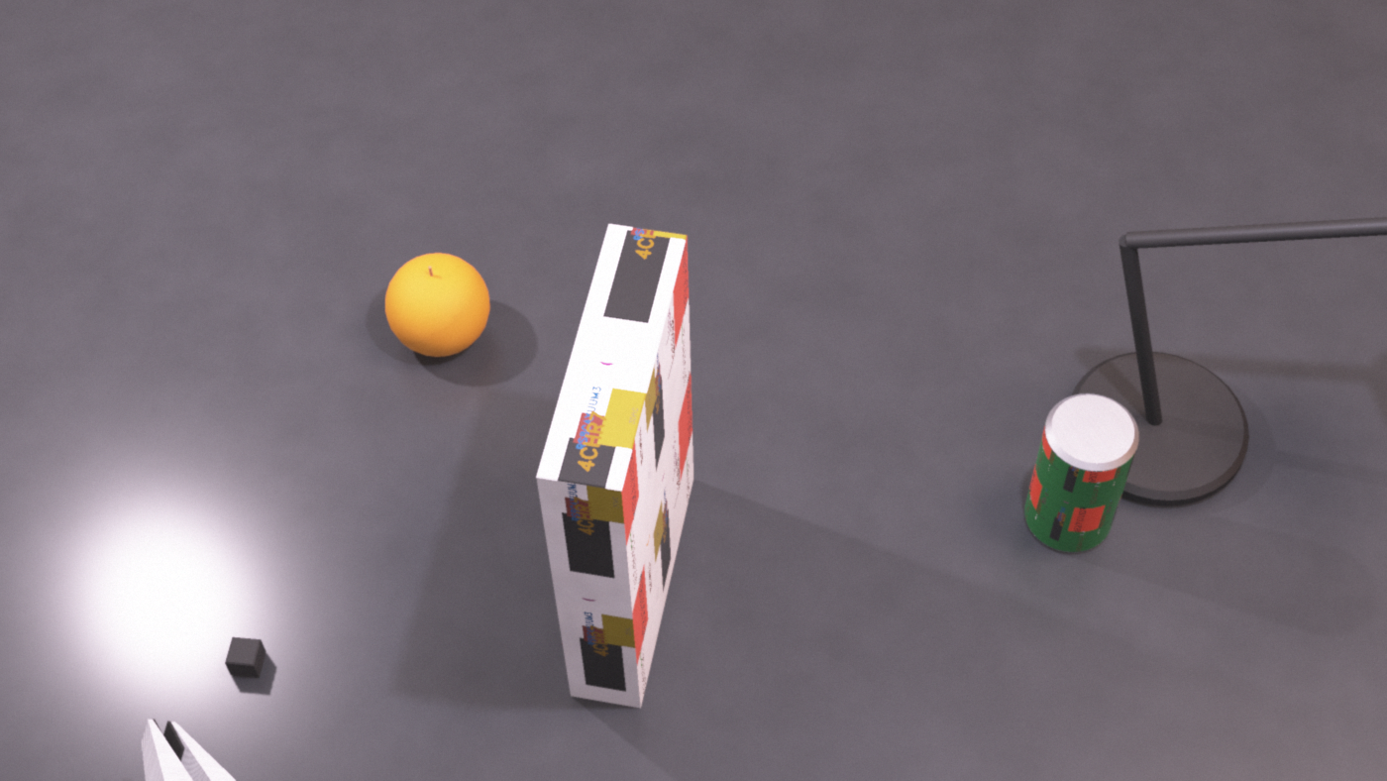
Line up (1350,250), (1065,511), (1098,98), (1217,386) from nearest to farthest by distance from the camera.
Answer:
(1065,511), (1217,386), (1350,250), (1098,98)

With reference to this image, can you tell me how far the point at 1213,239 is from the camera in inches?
49.98

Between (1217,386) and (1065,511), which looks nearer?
(1065,511)

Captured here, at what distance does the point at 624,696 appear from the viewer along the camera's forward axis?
4.370 ft

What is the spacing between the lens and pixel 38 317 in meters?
1.554

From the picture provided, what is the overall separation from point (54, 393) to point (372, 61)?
1.403 ft

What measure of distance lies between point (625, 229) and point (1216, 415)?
0.527 meters

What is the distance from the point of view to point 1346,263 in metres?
1.565

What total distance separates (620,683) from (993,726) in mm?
266

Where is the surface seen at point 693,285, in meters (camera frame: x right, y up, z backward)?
(0.000, 0.087, -1.562)

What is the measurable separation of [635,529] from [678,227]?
18.68 inches

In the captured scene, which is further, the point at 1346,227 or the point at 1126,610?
the point at 1126,610

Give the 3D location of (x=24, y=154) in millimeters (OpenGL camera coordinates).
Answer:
(-591, 209, -1658)

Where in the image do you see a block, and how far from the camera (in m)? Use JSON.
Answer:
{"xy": [245, 657], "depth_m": 1.348}

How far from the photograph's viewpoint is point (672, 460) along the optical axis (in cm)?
130.9

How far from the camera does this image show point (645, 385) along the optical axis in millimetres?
1144

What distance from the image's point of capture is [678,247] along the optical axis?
3.953ft

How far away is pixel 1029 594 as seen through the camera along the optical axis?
1392 mm
